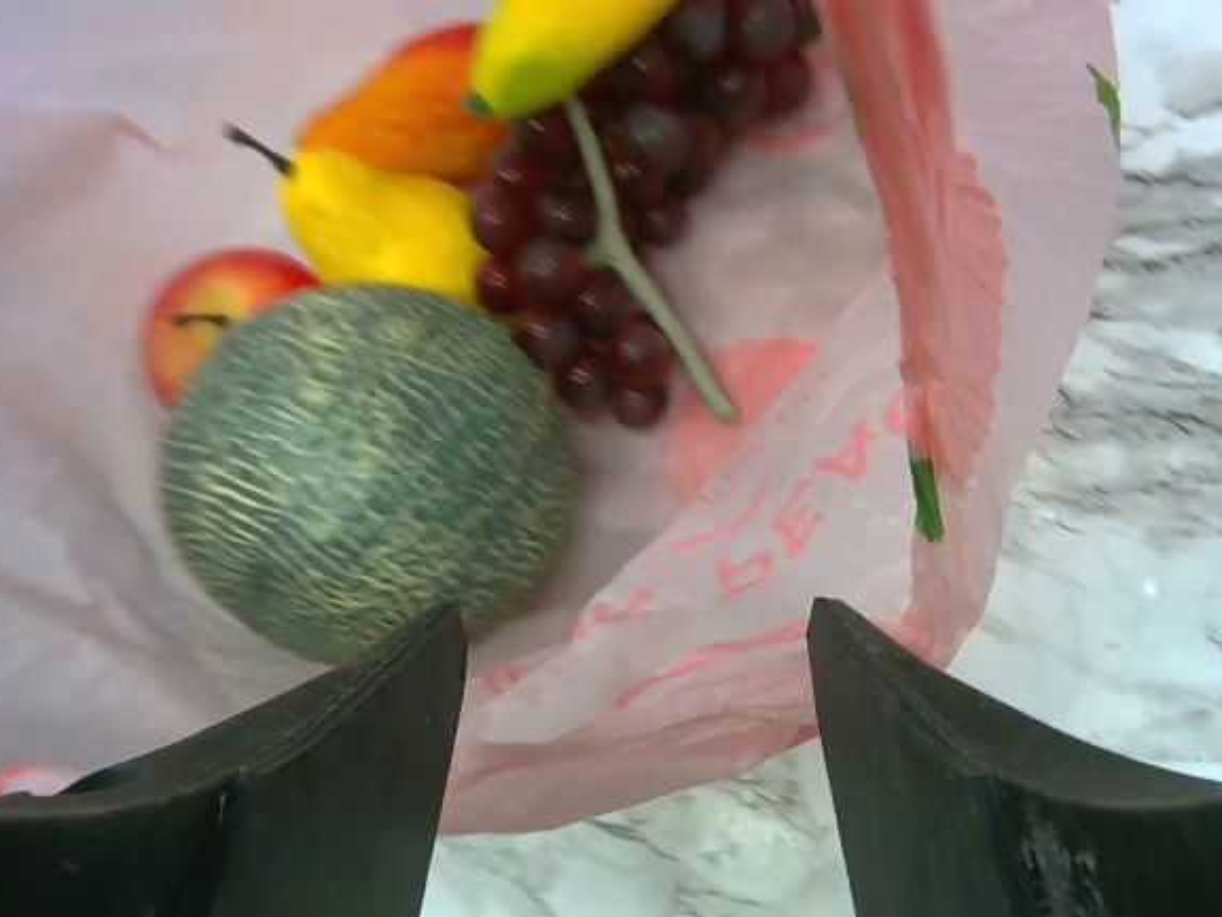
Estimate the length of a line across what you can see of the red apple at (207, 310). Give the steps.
Actual size ≈ 6.4 cm
Edges: (144, 363), (276, 253)
Apparent size = sqrt((276 - 144)^2 + (363 - 253)^2) = 172 px
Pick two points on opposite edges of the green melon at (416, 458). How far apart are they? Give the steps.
Actual size ≈ 11.1 cm
Edges: (164, 506), (566, 430)
Apparent size = sqrt((566 - 164)^2 + (506 - 430)^2) = 409 px
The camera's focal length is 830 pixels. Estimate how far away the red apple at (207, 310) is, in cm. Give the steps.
Distance from the camera = focal length * actual size / apparent size = 830 * 6.4 / 172 = 30.9 cm
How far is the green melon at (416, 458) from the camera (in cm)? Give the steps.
Distance from the camera = focal length * actual size / apparent size = 830 * 11.1 / 409 = 22.5 cm
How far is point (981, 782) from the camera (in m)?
0.07
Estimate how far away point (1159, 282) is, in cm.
23.1
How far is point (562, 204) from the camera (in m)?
0.27
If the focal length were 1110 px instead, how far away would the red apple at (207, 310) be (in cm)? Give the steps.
Distance from the camera = focal length * actual size / apparent size = 1110 * 6.4 / 172 = 41.3 cm
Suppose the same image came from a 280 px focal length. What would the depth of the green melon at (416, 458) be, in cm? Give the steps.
Distance from the camera = focal length * actual size / apparent size = 280 * 11.1 / 409 = 7.6 cm
